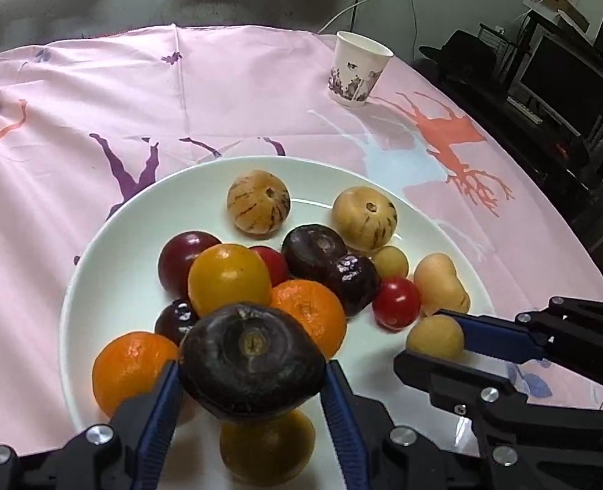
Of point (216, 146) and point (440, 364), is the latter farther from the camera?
nope
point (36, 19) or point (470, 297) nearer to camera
point (470, 297)
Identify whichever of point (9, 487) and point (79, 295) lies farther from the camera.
point (79, 295)
